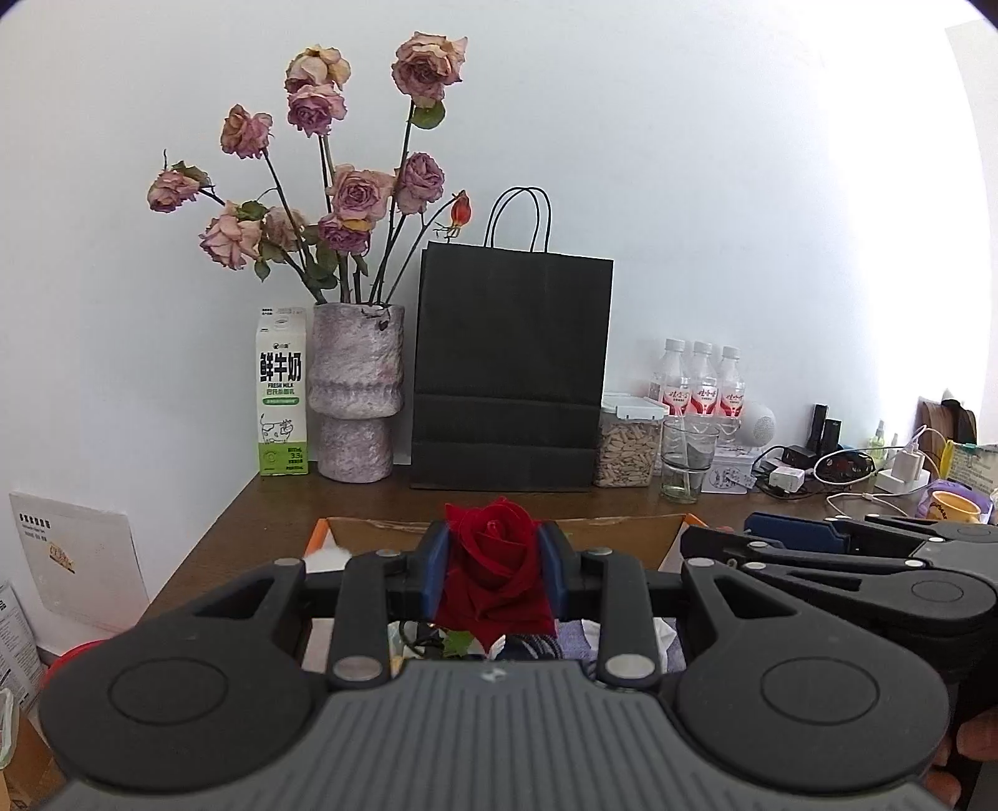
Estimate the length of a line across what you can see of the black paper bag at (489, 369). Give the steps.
Physical span: about 25.0 cm
Edges: (415, 364), (602, 377)
Span in the image = sqrt((602 - 415)^2 + (377 - 364)^2) = 187 px
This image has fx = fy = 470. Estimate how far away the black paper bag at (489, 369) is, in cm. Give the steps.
Depth = focal length * physical span / span in the image = 470 * 25.0 / 187 = 62.8 cm
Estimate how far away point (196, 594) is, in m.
0.32
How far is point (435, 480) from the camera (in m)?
0.62
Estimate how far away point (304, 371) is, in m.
0.59
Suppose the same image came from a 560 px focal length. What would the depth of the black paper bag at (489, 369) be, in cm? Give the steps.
Depth = focal length * physical span / span in the image = 560 * 25.0 / 187 = 74.9 cm
